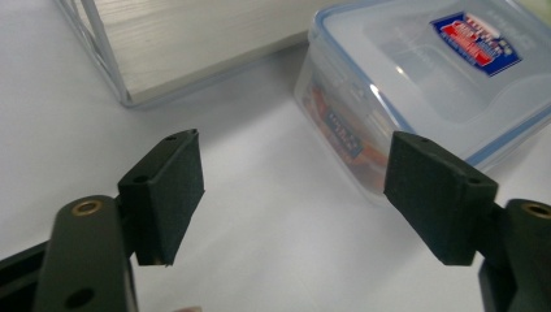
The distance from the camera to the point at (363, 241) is 17.6 centimeters.
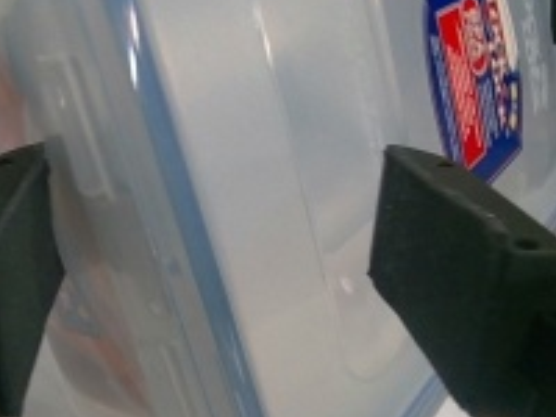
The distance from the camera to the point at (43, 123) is 9.5 centimeters.
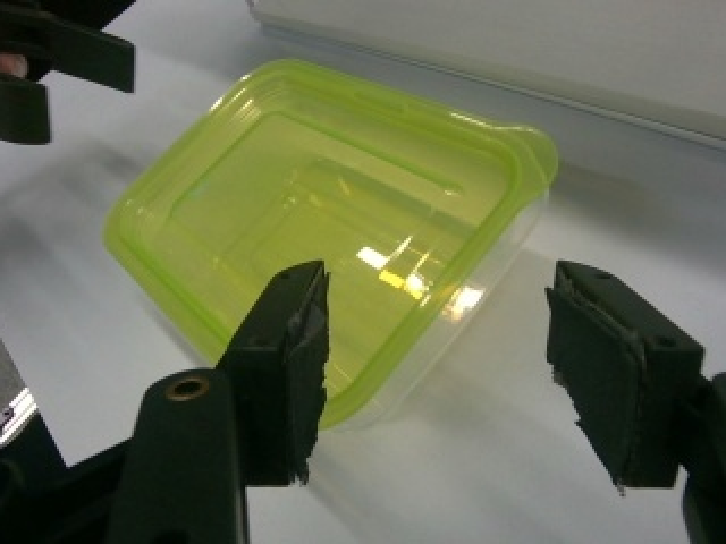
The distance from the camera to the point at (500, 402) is 16.0 centimeters.
